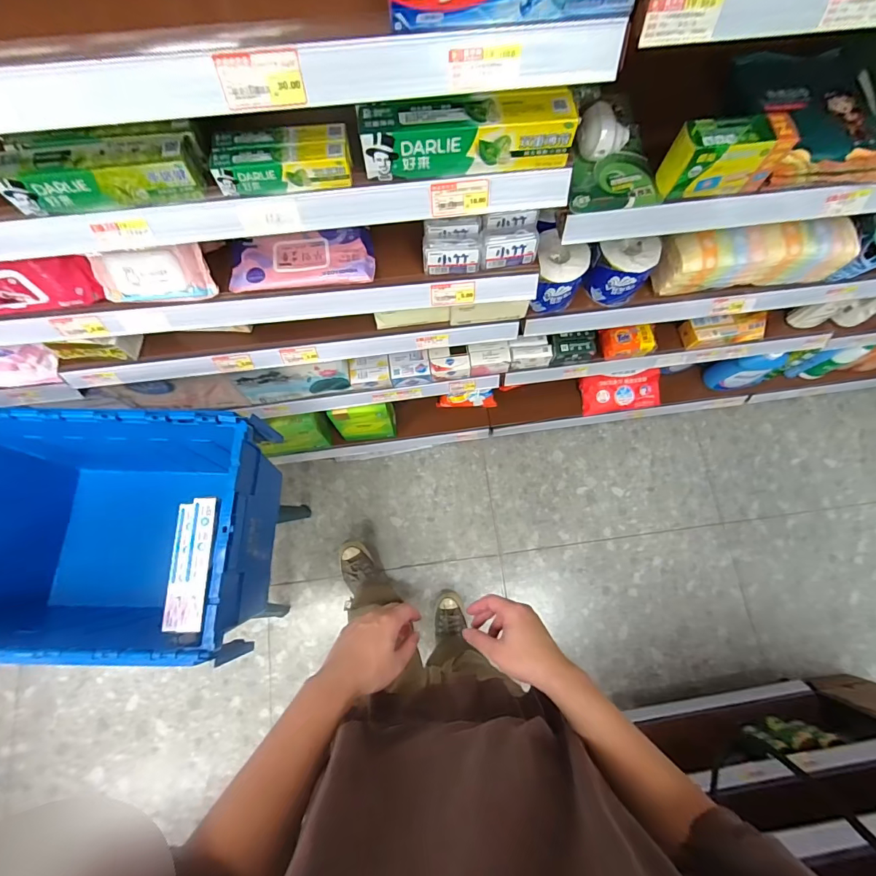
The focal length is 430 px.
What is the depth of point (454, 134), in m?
0.462
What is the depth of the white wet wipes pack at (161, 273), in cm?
64.2
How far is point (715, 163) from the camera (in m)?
0.535
